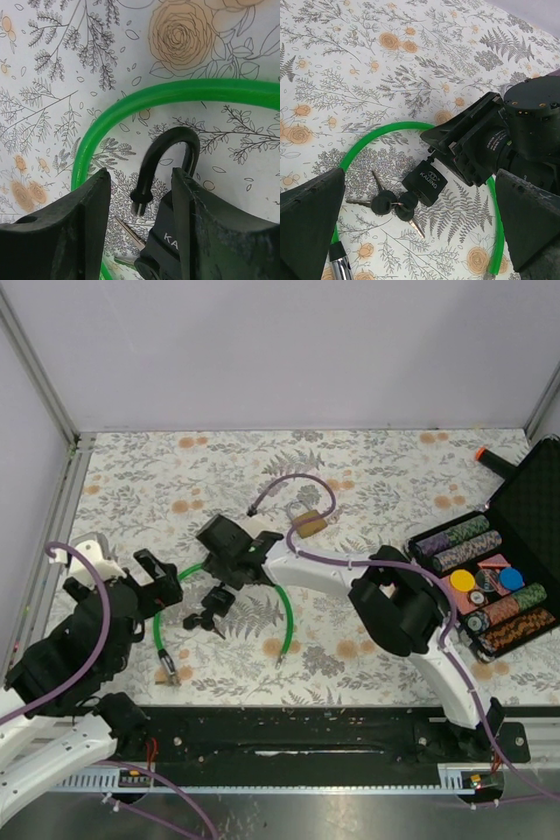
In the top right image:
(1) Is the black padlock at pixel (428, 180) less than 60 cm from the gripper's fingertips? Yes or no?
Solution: Yes.
